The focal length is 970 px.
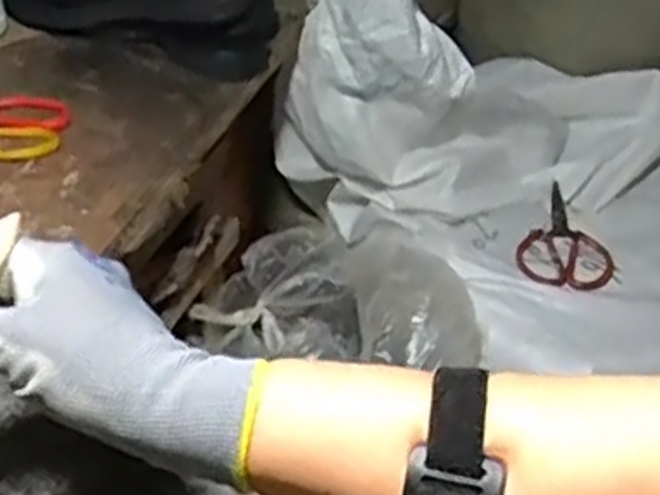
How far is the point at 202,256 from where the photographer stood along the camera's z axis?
1064 millimetres

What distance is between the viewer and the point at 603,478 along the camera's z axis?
13.21 inches

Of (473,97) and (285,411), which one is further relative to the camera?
(473,97)

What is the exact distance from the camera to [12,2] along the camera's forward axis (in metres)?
1.114

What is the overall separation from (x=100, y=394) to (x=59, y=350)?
0.078ft

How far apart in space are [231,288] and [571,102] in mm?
520

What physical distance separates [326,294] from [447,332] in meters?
0.173

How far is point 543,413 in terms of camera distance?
35.5cm

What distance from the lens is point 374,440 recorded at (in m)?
0.368

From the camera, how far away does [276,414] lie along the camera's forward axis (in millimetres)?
377

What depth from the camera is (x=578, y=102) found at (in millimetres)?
1303

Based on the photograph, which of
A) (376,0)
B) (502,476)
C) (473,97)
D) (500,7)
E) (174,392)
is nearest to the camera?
(502,476)

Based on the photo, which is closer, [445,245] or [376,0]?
[376,0]

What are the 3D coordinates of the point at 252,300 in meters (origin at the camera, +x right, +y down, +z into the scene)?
(-0.098, 0.068, 1.231)

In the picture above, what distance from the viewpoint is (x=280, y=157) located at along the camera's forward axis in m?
1.360

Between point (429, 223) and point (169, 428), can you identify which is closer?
point (169, 428)

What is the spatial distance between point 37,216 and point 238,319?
38.9 centimetres

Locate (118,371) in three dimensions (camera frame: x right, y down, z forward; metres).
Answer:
(-0.084, 0.049, 0.388)

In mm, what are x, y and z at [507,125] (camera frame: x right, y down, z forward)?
(220, -152, 1197)

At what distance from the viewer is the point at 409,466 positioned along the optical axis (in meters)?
0.361

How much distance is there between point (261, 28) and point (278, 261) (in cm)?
26.5

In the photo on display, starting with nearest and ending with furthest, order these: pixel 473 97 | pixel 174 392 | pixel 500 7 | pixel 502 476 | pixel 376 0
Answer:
pixel 502 476, pixel 174 392, pixel 376 0, pixel 473 97, pixel 500 7

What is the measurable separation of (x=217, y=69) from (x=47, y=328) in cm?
69.5
